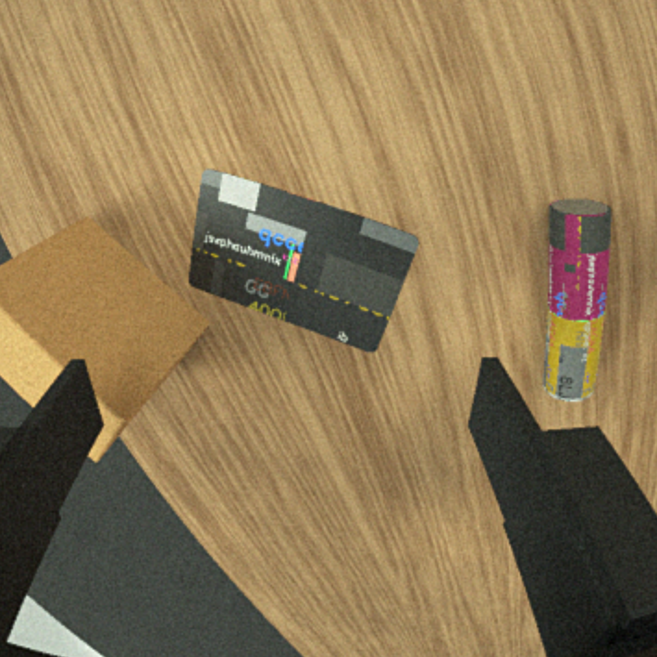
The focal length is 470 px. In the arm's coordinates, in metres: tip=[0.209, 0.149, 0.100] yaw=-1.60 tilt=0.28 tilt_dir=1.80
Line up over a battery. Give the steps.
Battery: pixel (576, 297)
Going straight down, the gripper lands at: (342, 277)
Gap right in the picture ≈ 0.082 m
Gap up in the picture ≈ 0.014 m, ignoring height (the point only appears below the landing spot because of the viewpoint)
Picture right, in the arm's axes = (cos(yaw), sin(yaw)) = (cos(-1.60), sin(-1.60)) = (-0.029, -1.000)
Picture up, in the arm's axes = (-sin(yaw), cos(yaw)) = (1.000, -0.029)
Move = gap right × picture right + gap up × picture up = 0.082 × (-0.029, -1.000) + 0.014 × (1.000, -0.029) = (0.012, -0.082) m
New position = tip + move = (0.209, 0.149) + (0.012, -0.082) = (0.221, 0.067) m
Length of the move = √(0.012² + (-0.082)²) = 0.083 m
Lined up before the move (within 0.02 m)? 0.083 ≥ 0.02, so no
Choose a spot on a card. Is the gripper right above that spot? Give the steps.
Card: pixel (298, 260)
Going straight down, the gripper lands at: (342, 277)
Gap right in the picture ≈ -0.018 m
Gap up in the picture ≈ 0.005 m
Picture right, in the arm's axes = (cos(yaw), sin(yaw)) = (cos(-1.60), sin(-1.60)) = (-0.029, -1.000)
Picture up, in the arm's axes = (-sin(yaw), cos(yaw)) = (1.000, -0.029)
Move = gap right × picture right + gap up × picture up = -0.018 × (-0.029, -1.000) + 0.005 × (1.000, -0.029) = (0.006, 0.018) m
New position = tip + move = (0.209, 0.149) + (0.006, 0.018) = (0.215, 0.167) m
Length of the move = √(0.006² + 0.018²) = 0.019 m
Lined up (within 0.02 m)? 0.019 < 0.02, so yes
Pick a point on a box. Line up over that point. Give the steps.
Box: pixel (82, 319)
Going straight down, the gripper lands at: (342, 277)
Gap right in the picture ≈ -0.090 m
Gap up in the picture ≈ -0.005 m
Picture right, in the arm's axes = (cos(yaw), sin(yaw)) = (cos(-1.60), sin(-1.60)) = (-0.029, -1.000)
Picture up, in the arm's axes = (-sin(yaw), cos(yaw)) = (1.000, -0.029)
Move = gap right × picture right + gap up × picture up = -0.090 × (-0.029, -1.000) + (-0.005) × (1.000, -0.029) = (-0.002, 0.090) m
New position = tip + move = (0.209, 0.149) + (-0.002, 0.090) = (0.207, 0.239) m
Length of the move = √((-0.002)² + 0.090²) = 0.090 m
Lined up before the move (within 0.02 m)? 0.090 ≥ 0.02, so no
